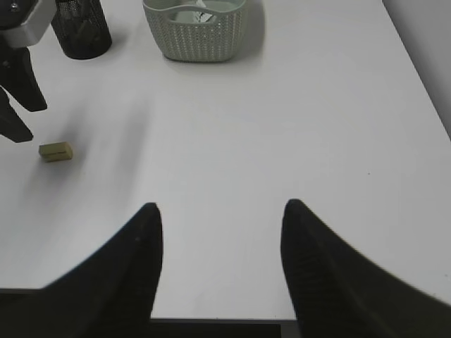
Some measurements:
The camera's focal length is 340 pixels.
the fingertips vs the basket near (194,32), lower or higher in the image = lower
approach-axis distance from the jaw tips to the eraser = 27.7 cm
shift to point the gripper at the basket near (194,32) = left by 3.3 cm and up by 3.1 cm
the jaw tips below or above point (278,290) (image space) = above
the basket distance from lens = 47.5 cm
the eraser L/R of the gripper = left
